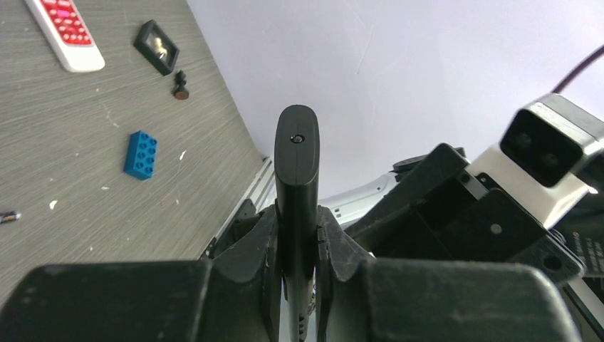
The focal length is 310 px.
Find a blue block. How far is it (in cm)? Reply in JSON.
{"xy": [139, 167], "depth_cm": 41.6}
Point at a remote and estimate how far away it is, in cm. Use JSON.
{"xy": [55, 13], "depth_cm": 36.9}
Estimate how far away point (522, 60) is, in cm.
67.2
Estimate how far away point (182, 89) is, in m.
0.563
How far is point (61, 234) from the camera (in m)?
0.323
